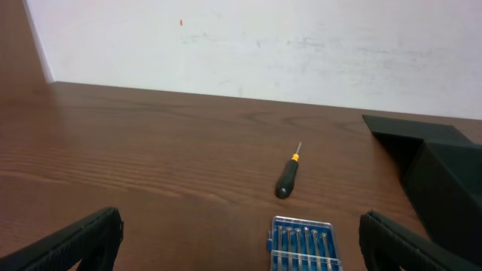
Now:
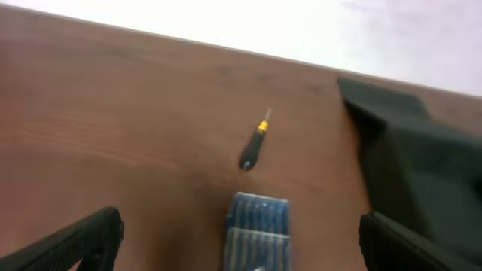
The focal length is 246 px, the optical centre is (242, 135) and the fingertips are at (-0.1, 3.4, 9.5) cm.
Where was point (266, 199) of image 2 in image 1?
[307, 223]
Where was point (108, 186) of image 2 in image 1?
[149, 215]
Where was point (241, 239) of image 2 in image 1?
[286, 263]
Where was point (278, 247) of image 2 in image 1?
[327, 270]
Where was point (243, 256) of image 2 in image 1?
out of view
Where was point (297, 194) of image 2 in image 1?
[340, 218]
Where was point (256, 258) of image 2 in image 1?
out of view
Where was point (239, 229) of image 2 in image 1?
[282, 252]
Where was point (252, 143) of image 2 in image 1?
[286, 170]
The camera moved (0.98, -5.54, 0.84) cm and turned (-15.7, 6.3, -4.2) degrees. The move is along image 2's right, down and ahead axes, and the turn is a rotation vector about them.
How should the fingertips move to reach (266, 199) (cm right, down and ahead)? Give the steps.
Match in image 1: (307, 223)
Lens distortion: small
Corrected for the turn = (307, 223) rotated by (15.7, -6.3, 4.2) degrees = (272, 154)
Shift in y = 154 - 199 = -45 px
Pixels from centre = 154 - 135 = 19 px
Depth = (focal length * move down - pixels from centre * move ahead) / shift = (246 * (-5.54) - 19 * 0.84) / (-45) = (-1362.84 - 15.96) / (-45) = -1378.8 / (-45) = 30.6 cm
Right of the camera = (x - centre x) * depth / focal length = (266 - 242) * 30.6 / 246 = 3.0 cm
Down from the camera = (y - centre y) * depth / focal length = (199 - 135) * 30.6 / 246 = 8.0 cm
Offset = (right, down, depth) - fingertips = (3.0, 8.0, 30.6) - (-0.1, 3.4, 9.5) = (3.1, 4.6, 21.1) cm
Is that point where the fingertips would close? no
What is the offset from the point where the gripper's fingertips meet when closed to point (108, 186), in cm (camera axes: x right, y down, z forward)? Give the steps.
Match in image 1: (149, 215)
Lens distortion: small
Corrected for the turn = (149, 215) rotated by (15.7, -6.3, 4.2) degrees = (118, 139)
Shift in y = 139 - 186 = -47 px
Pixels from centre = 139 - 135 = 4 px
Depth = (focal length * move down - pixels from centre * move ahead) / shift = (246 * (-5.54) - 4 * 0.84) / (-47) = (-1362.84 - 3.36) / (-47) = -1366.2 / (-47) = 29.1 cm
Right of the camera ≈ -16.0 cm
Down from the camera ≈ 6.0 cm
Offset = (right, down, depth) - fingertips = (-16.0, 6.0, 29.1) - (-0.1, 3.4, 9.5) = (-15.9, 2.6, 19.6) cm
Is that point where the fingertips would close? no
